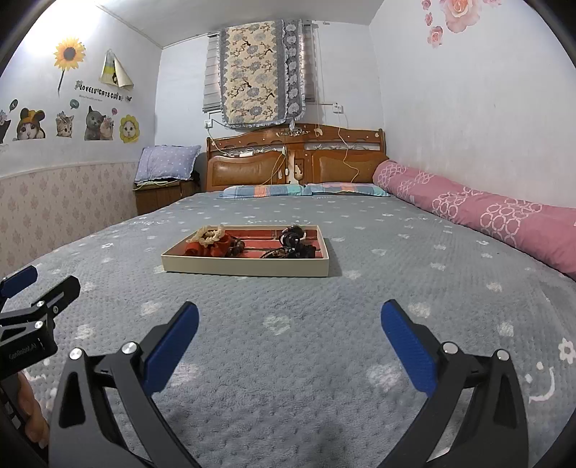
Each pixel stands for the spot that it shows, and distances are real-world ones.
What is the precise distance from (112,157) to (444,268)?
2.323 m

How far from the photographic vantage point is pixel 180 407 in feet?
0.431

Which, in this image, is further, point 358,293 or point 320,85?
point 320,85

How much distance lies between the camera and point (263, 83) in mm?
1821

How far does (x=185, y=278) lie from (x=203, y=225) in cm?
45.9

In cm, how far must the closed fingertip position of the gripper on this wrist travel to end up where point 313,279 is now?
25.7

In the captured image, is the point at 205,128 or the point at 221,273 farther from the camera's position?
the point at 205,128

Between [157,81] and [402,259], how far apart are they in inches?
118.73

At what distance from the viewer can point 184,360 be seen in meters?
0.192

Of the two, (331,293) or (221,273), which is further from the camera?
(221,273)

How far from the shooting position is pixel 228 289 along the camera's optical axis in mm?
343

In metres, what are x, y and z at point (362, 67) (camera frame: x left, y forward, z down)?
(-0.777, 1.753, -1.791)

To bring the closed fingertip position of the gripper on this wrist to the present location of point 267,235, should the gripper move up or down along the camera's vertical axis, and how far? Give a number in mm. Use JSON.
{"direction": "up", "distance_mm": 39}

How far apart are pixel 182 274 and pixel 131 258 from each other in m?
0.198

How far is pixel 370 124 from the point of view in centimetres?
194.1

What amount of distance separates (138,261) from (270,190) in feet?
4.148

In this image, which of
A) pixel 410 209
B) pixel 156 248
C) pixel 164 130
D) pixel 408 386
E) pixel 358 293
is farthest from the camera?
pixel 164 130

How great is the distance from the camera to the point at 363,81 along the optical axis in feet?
5.929

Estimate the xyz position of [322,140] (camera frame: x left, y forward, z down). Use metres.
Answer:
(-0.326, 1.989, -0.922)

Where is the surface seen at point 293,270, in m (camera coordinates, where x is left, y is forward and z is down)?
(-0.009, 0.384, 0.060)

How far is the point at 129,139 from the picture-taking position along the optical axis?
1634 mm

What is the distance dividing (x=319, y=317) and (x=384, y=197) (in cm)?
149.6

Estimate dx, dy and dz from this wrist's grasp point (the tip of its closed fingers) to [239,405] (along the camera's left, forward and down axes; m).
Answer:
(0.043, 0.014, 0.106)

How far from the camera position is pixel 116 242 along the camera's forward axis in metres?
0.576

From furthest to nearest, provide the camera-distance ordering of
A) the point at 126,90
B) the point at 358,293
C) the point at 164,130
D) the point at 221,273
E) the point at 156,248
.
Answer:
1. the point at 164,130
2. the point at 126,90
3. the point at 156,248
4. the point at 221,273
5. the point at 358,293

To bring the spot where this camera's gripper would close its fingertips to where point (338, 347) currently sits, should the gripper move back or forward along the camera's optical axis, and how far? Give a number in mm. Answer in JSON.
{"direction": "forward", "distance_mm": 89}

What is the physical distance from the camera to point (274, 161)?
1959mm
